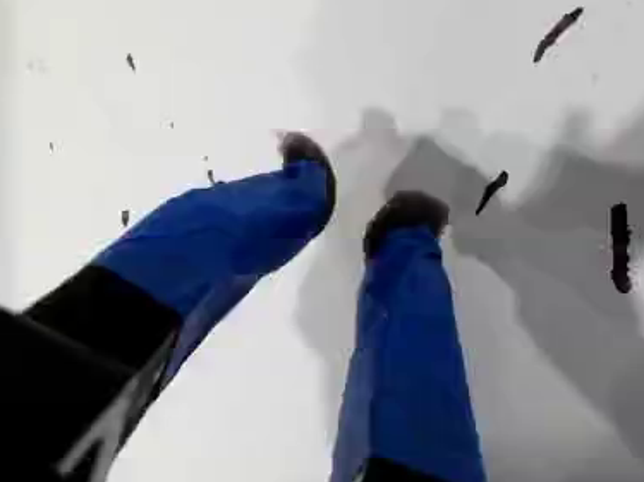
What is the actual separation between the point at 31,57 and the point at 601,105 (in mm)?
144

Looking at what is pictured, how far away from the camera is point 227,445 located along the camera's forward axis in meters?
0.23

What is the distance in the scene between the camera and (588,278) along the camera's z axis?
0.16 meters

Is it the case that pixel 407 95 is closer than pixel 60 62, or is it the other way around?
pixel 407 95

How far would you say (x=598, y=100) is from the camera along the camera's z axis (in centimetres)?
15.5

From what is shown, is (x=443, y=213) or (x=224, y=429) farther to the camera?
(x=224, y=429)

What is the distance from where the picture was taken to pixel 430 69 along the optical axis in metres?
0.17

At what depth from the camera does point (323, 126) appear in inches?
7.27

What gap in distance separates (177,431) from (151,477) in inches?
0.88

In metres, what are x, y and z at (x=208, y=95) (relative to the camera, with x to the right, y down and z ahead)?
(-0.026, -0.033, 0.198)

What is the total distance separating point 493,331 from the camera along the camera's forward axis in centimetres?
17.7

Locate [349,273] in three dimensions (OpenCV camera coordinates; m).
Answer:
(0.006, 0.008, 0.193)

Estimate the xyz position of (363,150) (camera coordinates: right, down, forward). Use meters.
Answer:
(0.009, -0.019, 0.182)

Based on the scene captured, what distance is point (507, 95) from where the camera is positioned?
0.16 metres

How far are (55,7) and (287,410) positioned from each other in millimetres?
114

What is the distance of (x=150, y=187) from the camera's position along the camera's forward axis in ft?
0.70

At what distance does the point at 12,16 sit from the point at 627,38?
153mm

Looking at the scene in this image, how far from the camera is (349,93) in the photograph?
0.591 ft

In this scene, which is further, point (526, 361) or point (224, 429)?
point (224, 429)

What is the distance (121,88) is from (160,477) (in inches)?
4.39

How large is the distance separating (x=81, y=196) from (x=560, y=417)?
0.14m
